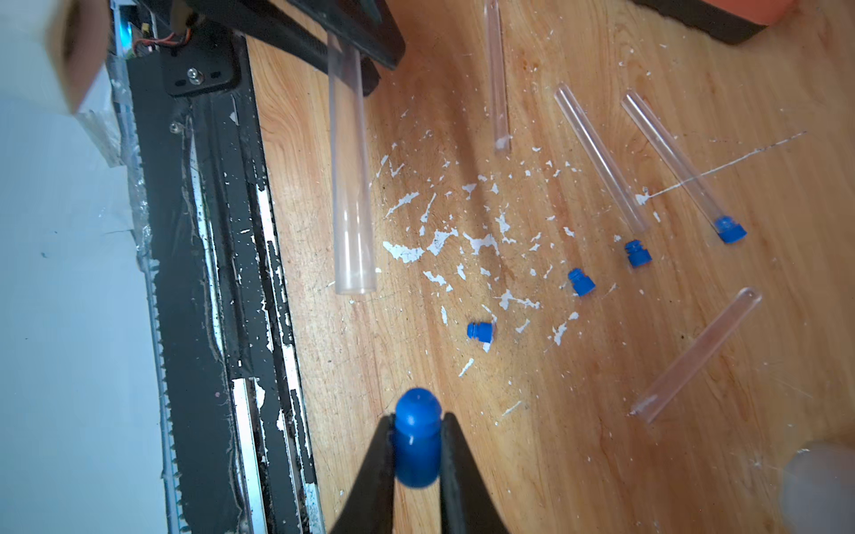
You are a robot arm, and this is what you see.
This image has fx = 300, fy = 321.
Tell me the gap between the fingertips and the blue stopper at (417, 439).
I'd put it at 0.5 inches.
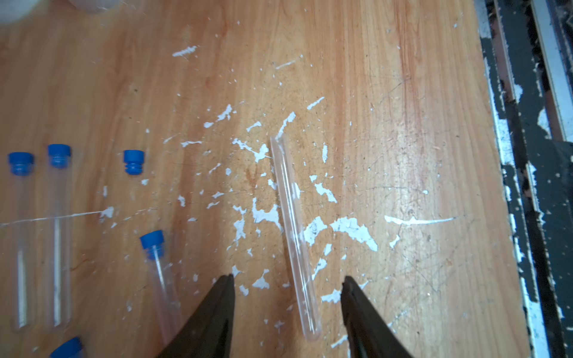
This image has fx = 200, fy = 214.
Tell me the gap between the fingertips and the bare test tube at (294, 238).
I'd put it at 2.8 inches.
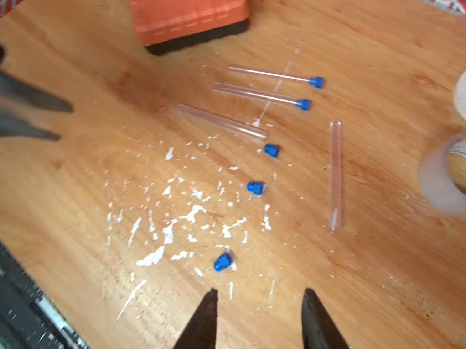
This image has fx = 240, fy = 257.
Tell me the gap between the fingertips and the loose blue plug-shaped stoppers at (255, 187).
I'd put it at 9.3 inches.
